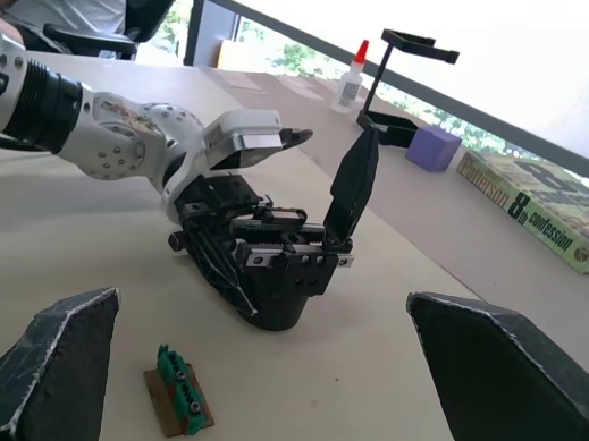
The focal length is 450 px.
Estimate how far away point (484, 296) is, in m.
0.392
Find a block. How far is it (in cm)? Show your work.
Location: (432, 147)
Opposite edges: (413, 138), (451, 158)
Span in the image = sqrt((451 - 413)^2 + (158 - 138)^2) = 43 px
Actual span ≈ 6.0 cm
Depth = focal length * actual span / span in the image = 450 * 6.0 / 43 = 62.8 cm
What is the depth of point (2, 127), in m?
0.295
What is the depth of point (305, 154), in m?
0.567
